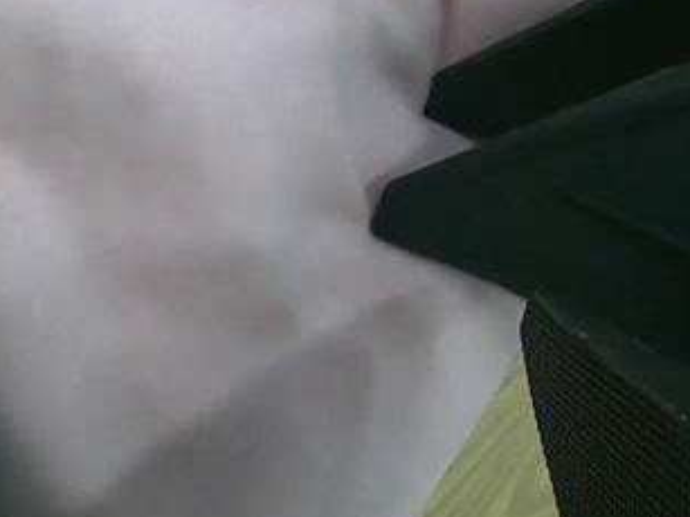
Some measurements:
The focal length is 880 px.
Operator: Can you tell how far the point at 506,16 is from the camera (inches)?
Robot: I'd estimate 9.0 in.
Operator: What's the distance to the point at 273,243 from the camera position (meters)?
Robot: Depth: 0.161 m.
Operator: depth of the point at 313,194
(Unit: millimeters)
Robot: I'd say 172 mm.
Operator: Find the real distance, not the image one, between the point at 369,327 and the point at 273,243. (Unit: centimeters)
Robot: Best guess: 3.0 cm.
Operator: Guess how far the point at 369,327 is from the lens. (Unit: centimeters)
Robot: 17.9 cm or so.
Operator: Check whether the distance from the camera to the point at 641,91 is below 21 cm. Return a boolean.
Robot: true
